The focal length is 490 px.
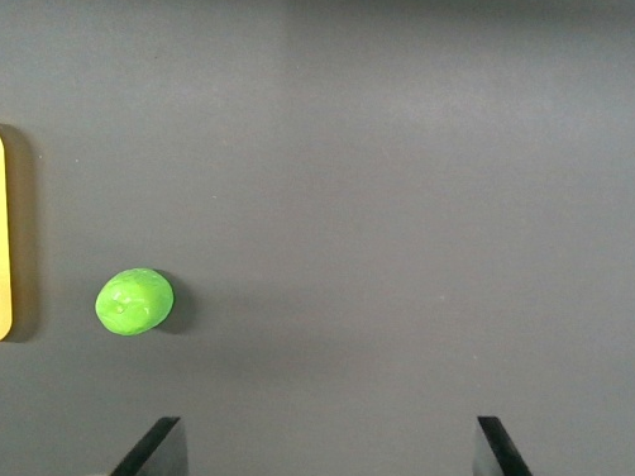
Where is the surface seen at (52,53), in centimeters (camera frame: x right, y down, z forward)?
(-29.3, -20.4, 57.2)

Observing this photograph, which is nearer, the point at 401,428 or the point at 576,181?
the point at 576,181

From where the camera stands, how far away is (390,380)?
0.59 m

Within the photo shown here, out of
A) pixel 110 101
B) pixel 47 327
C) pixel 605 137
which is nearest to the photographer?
pixel 605 137

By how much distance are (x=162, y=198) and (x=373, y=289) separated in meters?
0.27

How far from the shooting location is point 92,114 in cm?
57.8

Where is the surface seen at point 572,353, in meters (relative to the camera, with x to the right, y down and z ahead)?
(0.310, 0.141, 0.567)

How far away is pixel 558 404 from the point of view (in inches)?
22.75

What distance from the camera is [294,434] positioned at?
24.29 inches

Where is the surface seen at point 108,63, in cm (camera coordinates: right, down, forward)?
(-23.1, -19.3, 56.8)

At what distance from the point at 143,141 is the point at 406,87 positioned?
0.994 ft

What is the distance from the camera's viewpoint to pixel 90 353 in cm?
62.5

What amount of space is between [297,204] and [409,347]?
21.8 cm

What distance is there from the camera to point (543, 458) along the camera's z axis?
0.59 meters

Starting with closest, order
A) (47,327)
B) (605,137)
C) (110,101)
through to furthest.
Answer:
(605,137) → (110,101) → (47,327)

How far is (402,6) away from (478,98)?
0.416 feet

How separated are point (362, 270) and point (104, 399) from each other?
1.216 feet

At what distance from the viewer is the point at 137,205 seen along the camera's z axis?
1.935 feet

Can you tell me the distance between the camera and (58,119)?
0.58 meters

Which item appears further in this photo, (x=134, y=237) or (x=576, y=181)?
(x=134, y=237)

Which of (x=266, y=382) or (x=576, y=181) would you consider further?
(x=266, y=382)

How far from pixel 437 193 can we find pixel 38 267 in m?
0.48

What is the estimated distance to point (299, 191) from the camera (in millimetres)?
569
